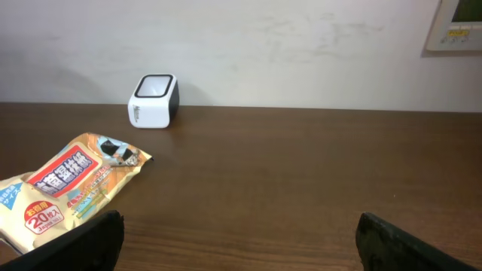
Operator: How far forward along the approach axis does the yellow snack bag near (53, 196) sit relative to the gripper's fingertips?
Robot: 16.2 centimetres
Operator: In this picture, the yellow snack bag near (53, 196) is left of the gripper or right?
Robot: left
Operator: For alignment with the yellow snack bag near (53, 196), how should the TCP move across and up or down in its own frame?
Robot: 22.7 centimetres left, 12.0 centimetres down
